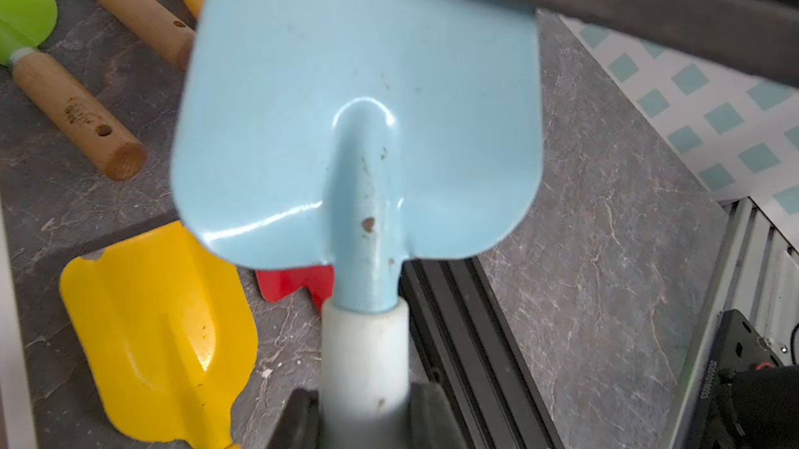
**Question:** To approach the yellow shovel seen at (156,303) from its side facing away from the gripper, should you come in from the right or left, in the camera's view?
**Answer:** Left.

**Question:** Which way would a fan aimed from the pale blue pointed metal shovel seen at (360,129) at the yellow shovel seen at (156,303) push the air, right or left as seen by the camera?
**Answer:** Left.

**Question:** If a sonar at the camera pinged, whose echo would come back last, the yellow shovel seen at (156,303) or the pale blue pointed metal shovel seen at (360,129)?
**Answer:** The yellow shovel.

**Question:** In a re-render with exponential distance fog, which would show weaker contrast, the yellow shovel seen at (156,303) or the pale blue pointed metal shovel seen at (360,129)?
**Answer:** The yellow shovel.

**Question:** If you pan a magnifier downward starting at the photo's top edge, which of the yellow shovel seen at (156,303) or the pale blue pointed metal shovel seen at (360,129) does it pass over first?
**Answer:** The pale blue pointed metal shovel.

